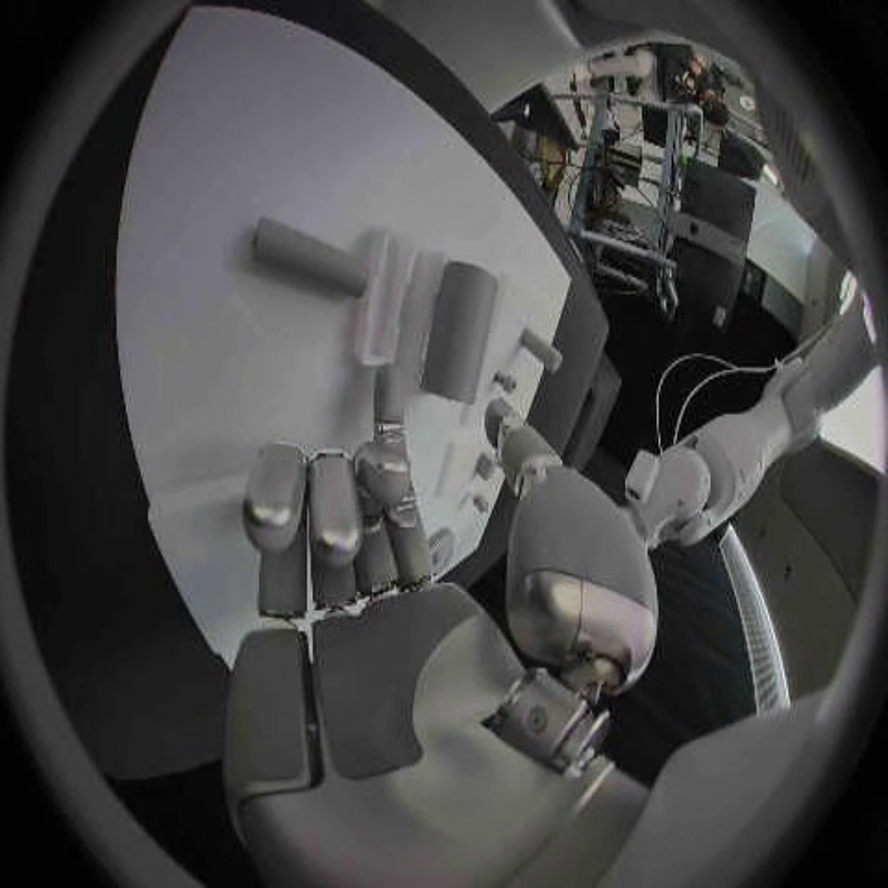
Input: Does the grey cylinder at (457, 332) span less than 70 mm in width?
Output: Yes.
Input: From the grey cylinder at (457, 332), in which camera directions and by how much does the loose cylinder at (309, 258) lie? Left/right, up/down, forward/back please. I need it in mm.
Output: 61 to the left; 11 up; 47 back
